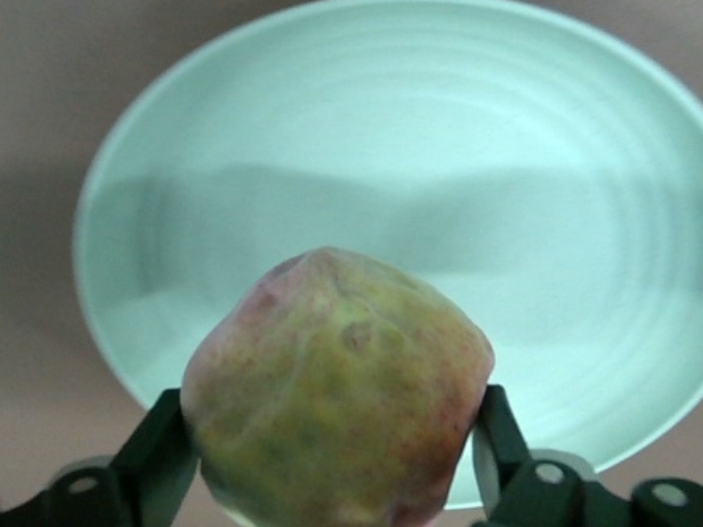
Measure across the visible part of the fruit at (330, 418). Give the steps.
Physical size: about 6.6 cm
Edges: (243, 523), (437, 291)
Size in the image = sqrt((437 - 243)^2 + (523 - 291)^2) = 302 px
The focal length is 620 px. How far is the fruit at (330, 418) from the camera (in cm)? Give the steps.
Depth = focal length * physical size / size in the image = 620 * 6.6 / 302 = 13.5 cm
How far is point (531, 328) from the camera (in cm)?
23.3
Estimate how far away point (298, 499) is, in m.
0.123
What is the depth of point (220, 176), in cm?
20.3
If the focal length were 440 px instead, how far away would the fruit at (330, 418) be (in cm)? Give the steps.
Depth = focal length * physical size / size in the image = 440 * 6.6 / 302 = 9.6 cm
